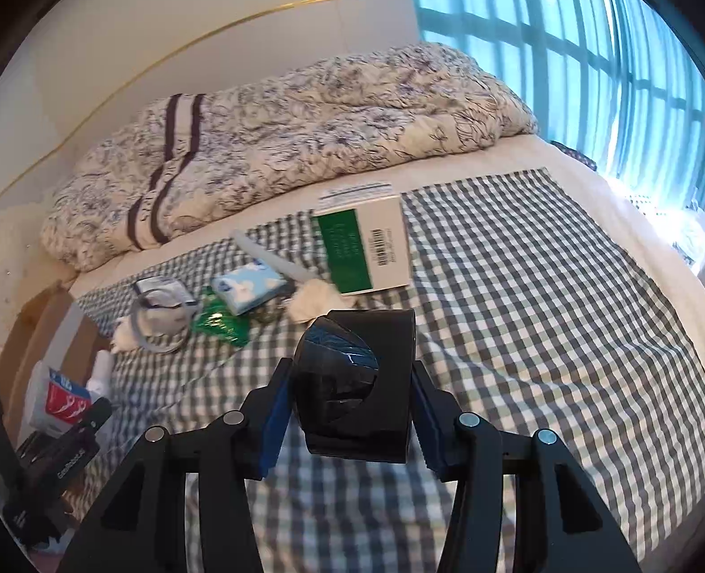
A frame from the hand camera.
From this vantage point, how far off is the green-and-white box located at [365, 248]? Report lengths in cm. 24.4 cm
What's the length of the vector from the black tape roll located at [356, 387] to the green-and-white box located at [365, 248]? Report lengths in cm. 16.1 cm
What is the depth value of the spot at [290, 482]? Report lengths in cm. 17.0 cm
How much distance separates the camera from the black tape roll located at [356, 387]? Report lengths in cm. 10.0 cm
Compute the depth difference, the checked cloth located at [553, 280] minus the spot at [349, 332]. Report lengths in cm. 13.0 cm
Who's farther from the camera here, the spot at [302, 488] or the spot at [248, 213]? the spot at [248, 213]
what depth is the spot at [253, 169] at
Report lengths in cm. 49.1 cm
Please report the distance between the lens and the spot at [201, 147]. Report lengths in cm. 68.1 cm
